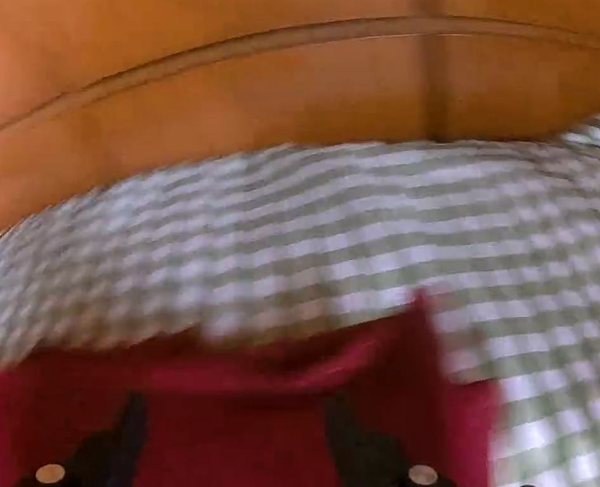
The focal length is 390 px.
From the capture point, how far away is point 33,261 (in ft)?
1.099

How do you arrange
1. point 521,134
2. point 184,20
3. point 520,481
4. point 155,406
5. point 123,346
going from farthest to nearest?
point 521,134 > point 184,20 > point 123,346 > point 155,406 > point 520,481

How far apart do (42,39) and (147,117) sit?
0.163 meters

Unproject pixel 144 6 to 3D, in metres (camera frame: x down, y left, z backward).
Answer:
(-0.256, 0.145, -0.334)

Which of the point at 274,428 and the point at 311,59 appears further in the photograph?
the point at 311,59

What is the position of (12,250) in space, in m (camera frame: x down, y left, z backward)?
(-0.003, 0.323, -0.362)

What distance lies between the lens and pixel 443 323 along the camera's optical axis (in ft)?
0.752

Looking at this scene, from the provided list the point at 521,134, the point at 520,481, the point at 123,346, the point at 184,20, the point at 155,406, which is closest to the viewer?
the point at 520,481

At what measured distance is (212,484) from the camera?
0.155 meters

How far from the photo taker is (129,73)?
38.1 cm

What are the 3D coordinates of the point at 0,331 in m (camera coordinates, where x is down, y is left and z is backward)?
(0.070, 0.263, -0.268)

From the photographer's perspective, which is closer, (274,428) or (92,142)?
(274,428)

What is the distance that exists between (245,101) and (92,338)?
11.77 inches

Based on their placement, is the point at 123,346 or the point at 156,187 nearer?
the point at 123,346

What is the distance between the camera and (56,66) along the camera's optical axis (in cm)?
35.5

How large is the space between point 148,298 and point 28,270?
16.8cm

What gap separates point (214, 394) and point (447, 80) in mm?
420

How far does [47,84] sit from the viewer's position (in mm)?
365

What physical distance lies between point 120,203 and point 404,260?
287mm

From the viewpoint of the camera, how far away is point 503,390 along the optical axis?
0.611 feet

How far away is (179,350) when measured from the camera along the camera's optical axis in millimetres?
228

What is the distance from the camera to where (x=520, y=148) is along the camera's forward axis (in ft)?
1.201

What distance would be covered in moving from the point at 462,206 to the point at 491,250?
0.052 m
